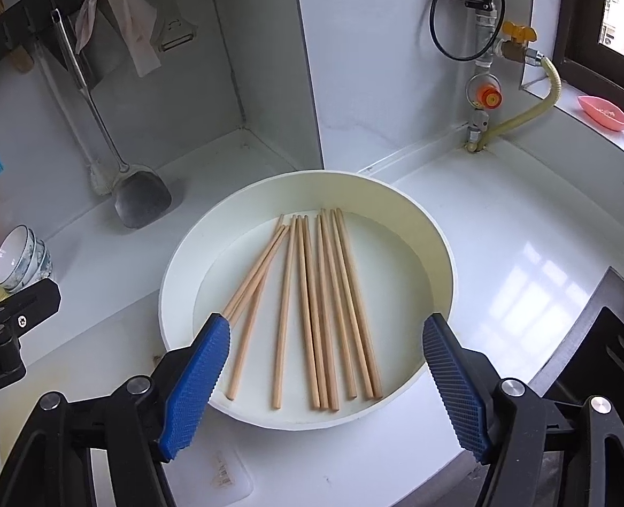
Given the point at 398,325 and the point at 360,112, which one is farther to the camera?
the point at 360,112

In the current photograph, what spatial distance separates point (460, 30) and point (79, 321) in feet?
2.273

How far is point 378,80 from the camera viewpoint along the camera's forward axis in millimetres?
354

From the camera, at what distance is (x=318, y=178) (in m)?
0.394

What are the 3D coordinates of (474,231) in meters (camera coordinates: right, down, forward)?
(0.217, -0.029, 0.402)

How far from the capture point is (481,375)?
78 millimetres

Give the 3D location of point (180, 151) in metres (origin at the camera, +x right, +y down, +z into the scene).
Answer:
(-0.241, -0.185, 0.548)

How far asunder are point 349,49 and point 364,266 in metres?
0.243

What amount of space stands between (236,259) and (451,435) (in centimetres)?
31.0

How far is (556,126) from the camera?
14.22 inches

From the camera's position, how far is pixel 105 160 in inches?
18.34

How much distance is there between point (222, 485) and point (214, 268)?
25.0 centimetres

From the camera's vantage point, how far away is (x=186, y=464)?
0.261 meters

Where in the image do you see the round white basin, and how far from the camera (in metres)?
(437, 242), 0.313 metres

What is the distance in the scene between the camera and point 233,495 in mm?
242

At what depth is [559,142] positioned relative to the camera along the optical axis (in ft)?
1.212

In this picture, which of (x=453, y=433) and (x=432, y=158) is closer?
(x=453, y=433)

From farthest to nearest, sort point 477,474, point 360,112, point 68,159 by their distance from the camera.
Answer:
point 68,159, point 360,112, point 477,474
